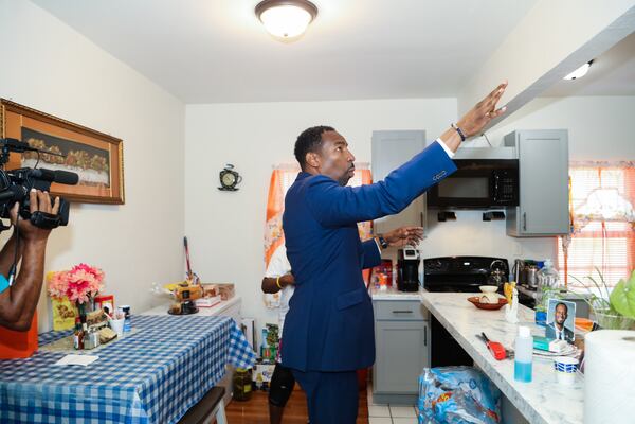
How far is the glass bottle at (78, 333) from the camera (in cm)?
194.3
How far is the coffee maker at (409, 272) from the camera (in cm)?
345.1
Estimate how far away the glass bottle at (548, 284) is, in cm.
318.4
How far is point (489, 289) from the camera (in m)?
2.212
